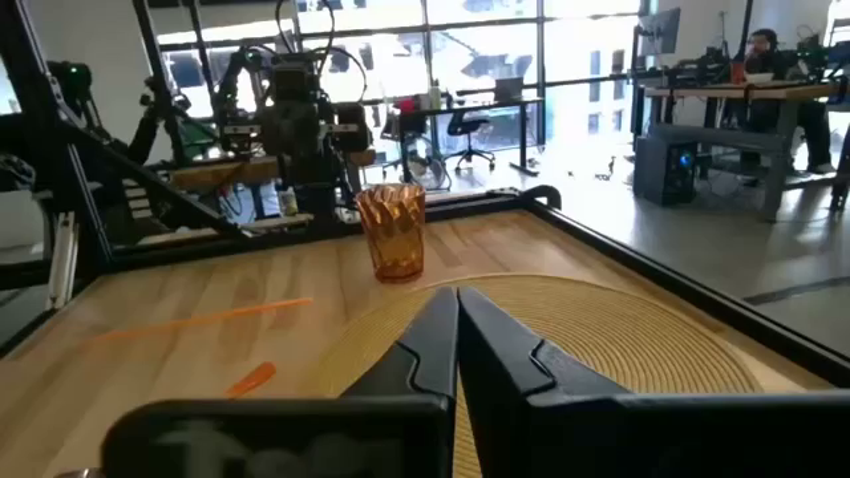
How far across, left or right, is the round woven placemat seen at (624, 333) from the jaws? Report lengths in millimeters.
For the round woven placemat: 179 mm to the right.

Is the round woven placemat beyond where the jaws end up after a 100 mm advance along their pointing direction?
Yes.

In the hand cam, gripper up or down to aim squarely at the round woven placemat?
Down from the camera's view.

